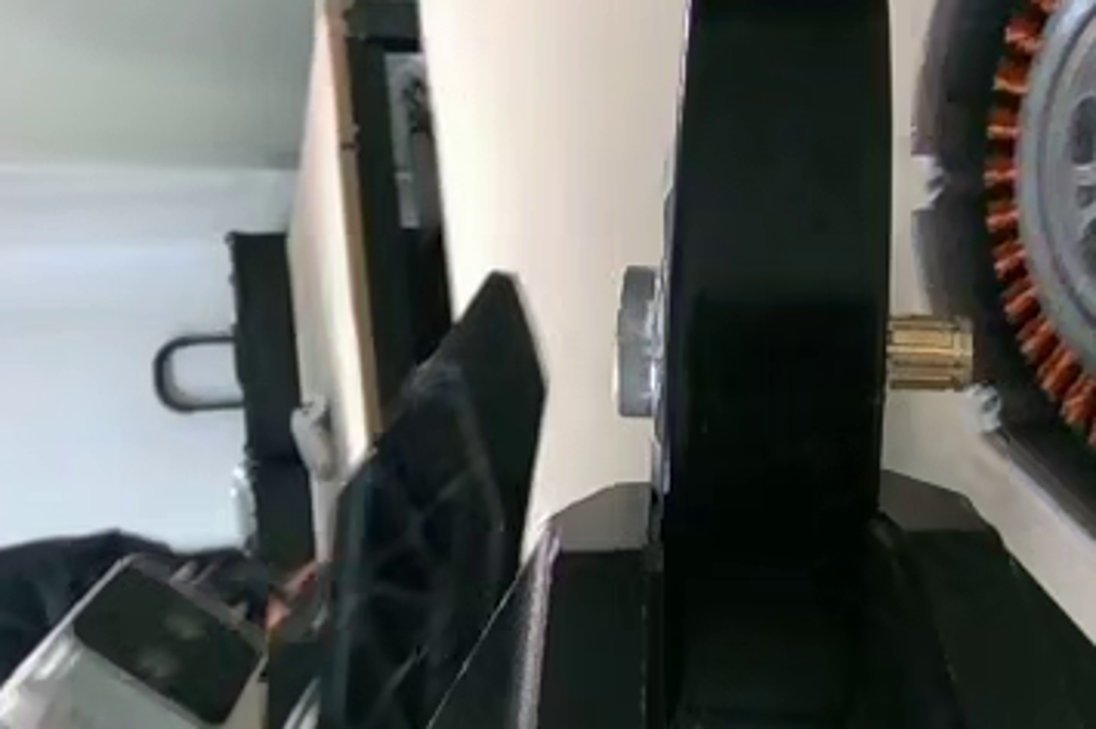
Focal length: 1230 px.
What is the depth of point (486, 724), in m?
0.069
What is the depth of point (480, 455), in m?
0.212
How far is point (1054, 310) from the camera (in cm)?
16.7
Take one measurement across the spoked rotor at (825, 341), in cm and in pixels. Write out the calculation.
Actual size ≈ 2.8 cm
Edge pixels: (622, 341), (964, 341)
Size in the image = 964 − 622 = 342 px
